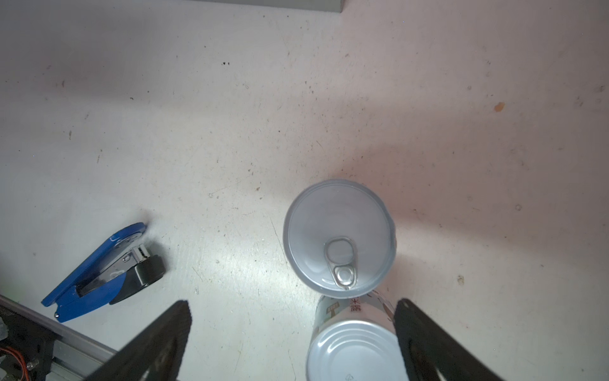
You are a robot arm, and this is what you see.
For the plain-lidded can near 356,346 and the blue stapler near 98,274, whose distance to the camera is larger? blue stapler
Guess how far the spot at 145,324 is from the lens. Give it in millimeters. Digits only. 254
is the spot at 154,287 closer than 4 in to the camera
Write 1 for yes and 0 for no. 0
